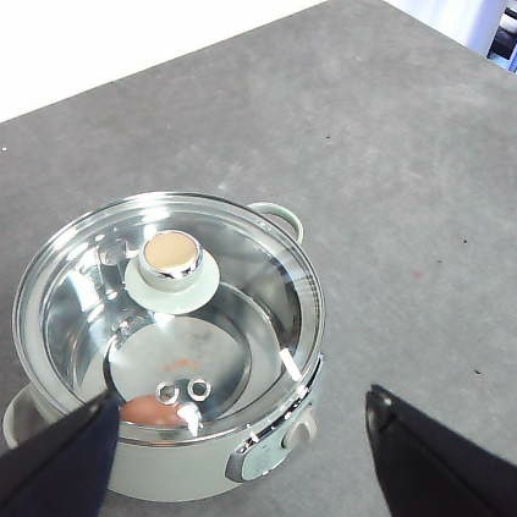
> Keeping the lid where it is, which way must the pot handle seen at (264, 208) be moved to reach it, right or left?
A: left
B: right
A: left
> With the gripper camera fixed, should the small brown-orange oval egg be shifted right or left to centre it horizontally?
A: right
B: left
A: right
> Compared with 17 inches, is the lid wider?
A: Yes
B: No
B: No
> To get to the small brown-orange oval egg, does the lid need to travel up or down in the frame?
A: up
B: down
B: down
